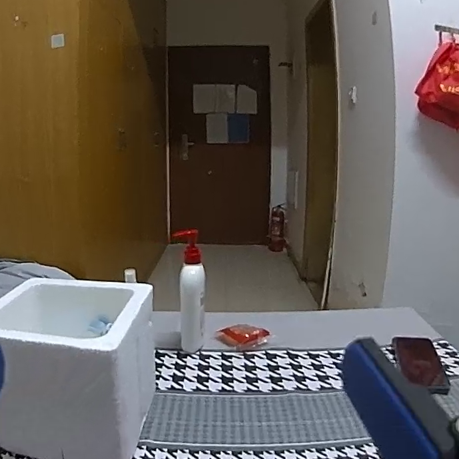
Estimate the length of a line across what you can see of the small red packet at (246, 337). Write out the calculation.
Actual size ≈ 8.6 cm
Edges: (216, 332), (265, 341)
Size in the image = sqrt((265 - 216)^2 + (341 - 332)^2) = 50 px
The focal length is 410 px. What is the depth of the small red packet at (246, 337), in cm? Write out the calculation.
Depth = focal length * actual size / size in the image = 410 * 8.6 / 50 = 70.5 cm
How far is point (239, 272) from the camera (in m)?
3.353
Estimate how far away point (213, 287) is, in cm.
305.8
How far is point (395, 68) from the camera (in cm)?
132.0
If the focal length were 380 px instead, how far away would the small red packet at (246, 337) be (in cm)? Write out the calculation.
Depth = focal length * actual size / size in the image = 380 * 8.6 / 50 = 65.4 cm
